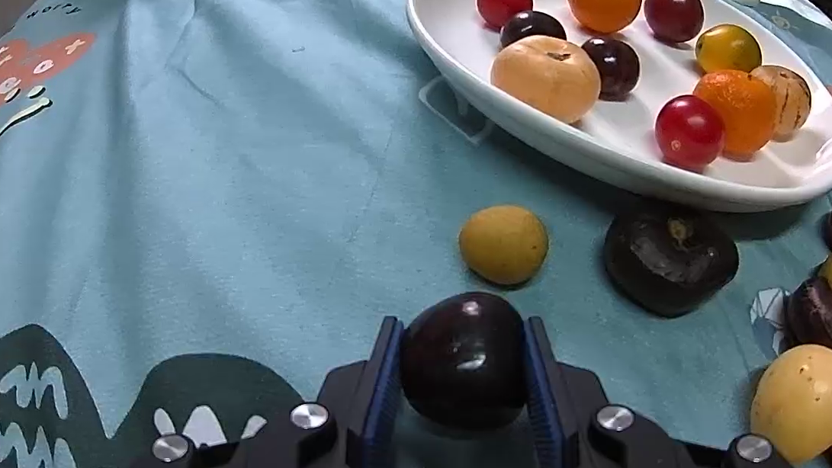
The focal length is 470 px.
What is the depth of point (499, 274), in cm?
14.5
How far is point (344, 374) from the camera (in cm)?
9.6
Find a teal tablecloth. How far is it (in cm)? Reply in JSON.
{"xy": [232, 153], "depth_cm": 17.8}
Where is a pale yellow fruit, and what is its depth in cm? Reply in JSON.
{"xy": [804, 401], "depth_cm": 9.9}
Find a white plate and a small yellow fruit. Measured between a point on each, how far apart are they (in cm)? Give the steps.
White plate: pixel (750, 191), depth ≈ 14.1 cm
Small yellow fruit: pixel (504, 245), depth ≈ 14.2 cm
Offset in the image plane ≈ 9.0 cm
Depth offset = 14.2 − 14.1 = 0.1 cm
Distance = √(offset in the image plane² + depth offset²) = √(9.0² + 0.1²) = 9.0 cm
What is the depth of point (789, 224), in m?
0.18
